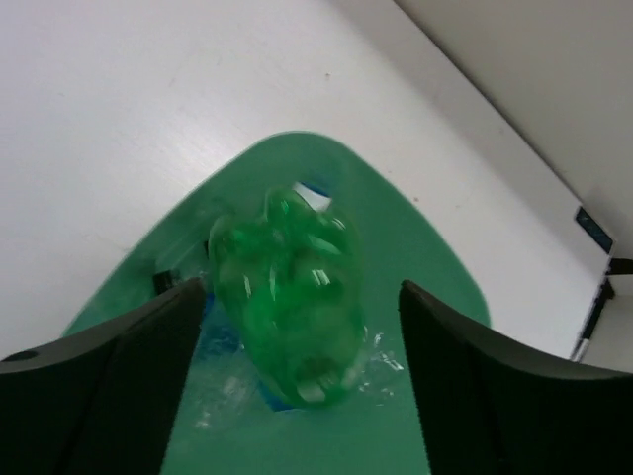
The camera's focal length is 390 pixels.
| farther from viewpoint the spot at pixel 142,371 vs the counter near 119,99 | the counter near 119,99 |
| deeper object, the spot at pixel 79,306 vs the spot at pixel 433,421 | the spot at pixel 79,306 |
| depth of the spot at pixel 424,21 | 545 millimetres |
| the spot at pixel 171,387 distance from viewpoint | 120 millimetres |
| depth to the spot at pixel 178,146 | 431 millimetres |
